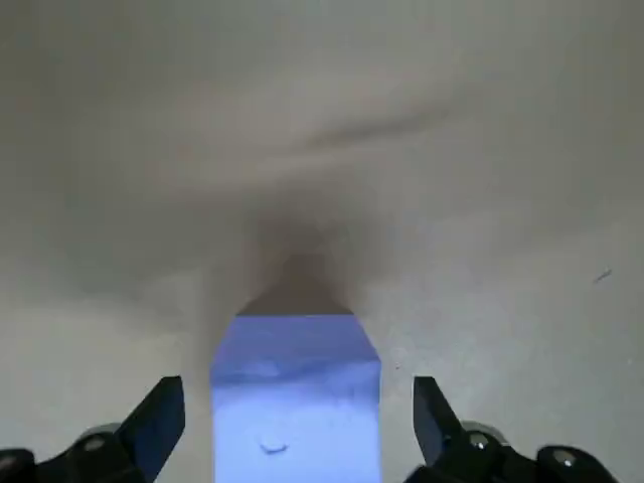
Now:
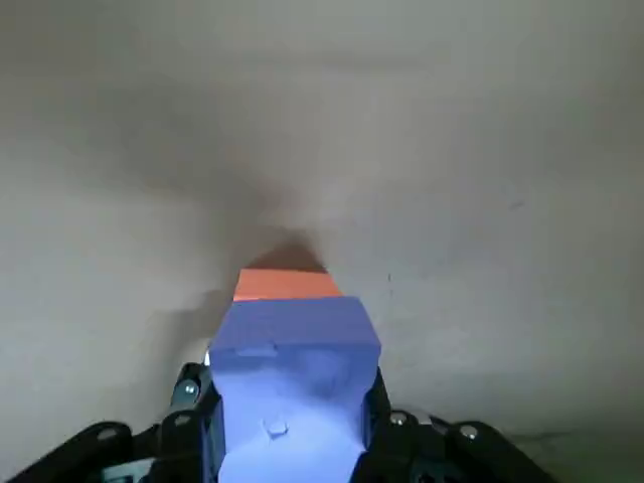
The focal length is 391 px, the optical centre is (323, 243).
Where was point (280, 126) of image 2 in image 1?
[267, 244]
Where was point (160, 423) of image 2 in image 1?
on the gripper
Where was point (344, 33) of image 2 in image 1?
[328, 108]
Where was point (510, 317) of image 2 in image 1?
[628, 424]
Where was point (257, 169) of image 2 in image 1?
[248, 305]
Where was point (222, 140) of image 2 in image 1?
[196, 278]
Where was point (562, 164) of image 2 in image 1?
out of view
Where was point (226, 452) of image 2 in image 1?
moved
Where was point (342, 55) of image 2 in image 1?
[331, 137]
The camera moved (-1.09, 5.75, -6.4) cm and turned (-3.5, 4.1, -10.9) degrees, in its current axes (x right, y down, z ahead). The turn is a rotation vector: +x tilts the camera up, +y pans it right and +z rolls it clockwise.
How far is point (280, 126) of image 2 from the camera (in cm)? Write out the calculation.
Match in image 1: (267, 244)
Lens distortion: small
With the camera's turn undone = (267, 244) rotated by (3.5, -4.1, 10.9) degrees = (241, 207)
Disparity in y = 207 - 126 = 81 px
Pixels from centre = 207 - 243 = -36 px
Depth = (focal length · move down - pixels from centre · move ahead) / disparity = (391 · 5.75 - (-36) · (-6.4)) / 81 = (2248.25 - 230.4) / 81 = 2017.85 / 81 = 24.9 cm
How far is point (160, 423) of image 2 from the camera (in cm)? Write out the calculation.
Match in image 1: it moves with the camera, so can't triangulate
Depth by eye ≈ 10.5 cm
